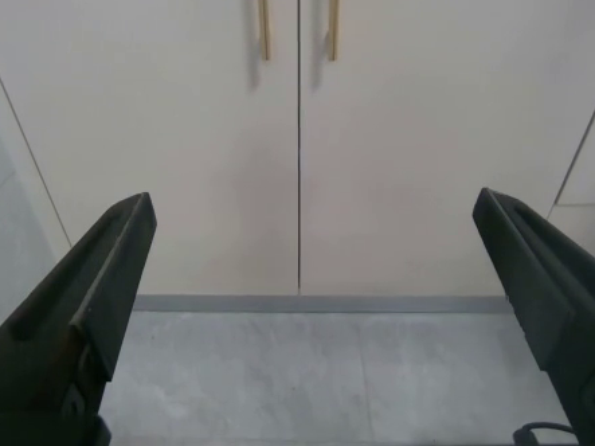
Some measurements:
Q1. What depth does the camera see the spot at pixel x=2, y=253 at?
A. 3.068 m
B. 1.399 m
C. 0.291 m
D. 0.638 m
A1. D.

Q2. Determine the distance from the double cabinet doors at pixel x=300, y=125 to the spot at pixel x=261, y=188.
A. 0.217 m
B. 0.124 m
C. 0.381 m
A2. B.

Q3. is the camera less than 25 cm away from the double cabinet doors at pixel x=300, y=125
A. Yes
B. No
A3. B.

